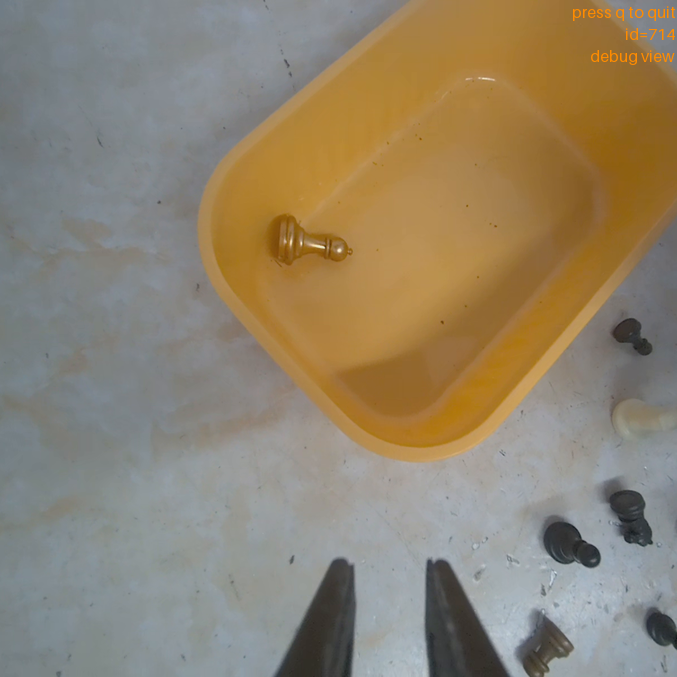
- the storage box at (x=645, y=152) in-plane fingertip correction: 15.6 centimetres right, 8.6 centimetres up
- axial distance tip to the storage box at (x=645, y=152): 18.2 centimetres
